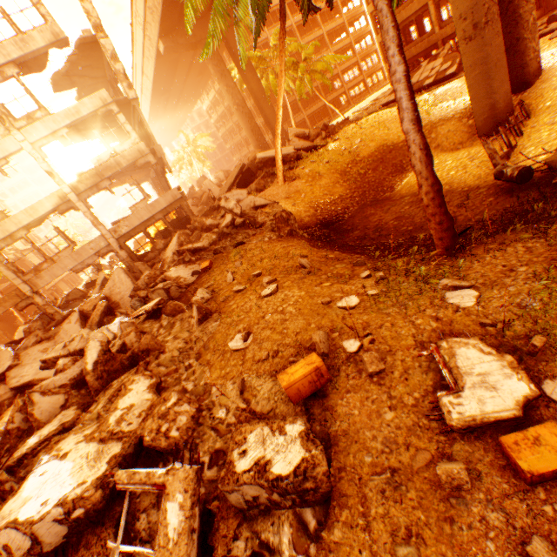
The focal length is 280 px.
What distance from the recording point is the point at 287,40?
97.4ft

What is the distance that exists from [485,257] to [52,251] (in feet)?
221

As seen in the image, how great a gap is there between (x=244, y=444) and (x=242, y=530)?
3.07 feet

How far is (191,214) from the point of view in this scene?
1861 cm

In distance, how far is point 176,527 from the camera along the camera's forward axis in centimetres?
316

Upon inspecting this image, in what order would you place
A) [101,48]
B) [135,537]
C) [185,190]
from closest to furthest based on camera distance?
[135,537], [101,48], [185,190]

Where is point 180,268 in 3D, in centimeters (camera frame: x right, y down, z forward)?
(-405, -41, 1153)

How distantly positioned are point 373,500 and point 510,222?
7494 millimetres

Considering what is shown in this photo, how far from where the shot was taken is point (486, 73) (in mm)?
12562

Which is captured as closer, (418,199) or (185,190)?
(418,199)

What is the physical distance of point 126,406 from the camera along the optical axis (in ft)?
18.2

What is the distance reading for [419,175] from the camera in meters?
5.97

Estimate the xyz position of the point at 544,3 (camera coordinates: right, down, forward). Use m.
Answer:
(20.85, -21.60, 21.84)

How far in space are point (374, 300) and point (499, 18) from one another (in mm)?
17317

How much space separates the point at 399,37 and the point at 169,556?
9.01 meters

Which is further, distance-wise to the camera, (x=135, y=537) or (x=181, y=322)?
(x=181, y=322)

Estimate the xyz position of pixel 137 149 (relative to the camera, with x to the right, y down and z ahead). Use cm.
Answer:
(-838, -766, 1650)

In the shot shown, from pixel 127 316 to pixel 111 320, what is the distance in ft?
6.06

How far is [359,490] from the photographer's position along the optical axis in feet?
10.6

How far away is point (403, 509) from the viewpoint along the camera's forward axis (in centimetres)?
293

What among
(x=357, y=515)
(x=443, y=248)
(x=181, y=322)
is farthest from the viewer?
(x=181, y=322)

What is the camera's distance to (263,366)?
17.6ft

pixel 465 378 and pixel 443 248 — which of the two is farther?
pixel 443 248
